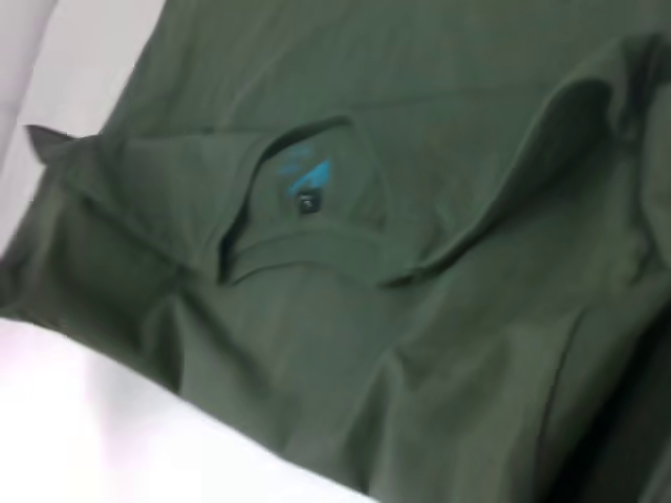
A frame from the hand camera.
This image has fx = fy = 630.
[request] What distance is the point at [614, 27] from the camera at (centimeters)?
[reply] 27.6 cm.
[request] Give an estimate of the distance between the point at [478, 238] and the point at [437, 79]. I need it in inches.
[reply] 3.8 in.
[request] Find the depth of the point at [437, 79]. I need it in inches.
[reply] 13.4 in.
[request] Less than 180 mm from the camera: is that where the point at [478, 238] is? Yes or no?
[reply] No.
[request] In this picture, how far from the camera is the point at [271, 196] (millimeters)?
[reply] 406 mm.
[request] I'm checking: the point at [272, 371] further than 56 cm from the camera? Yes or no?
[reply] No.
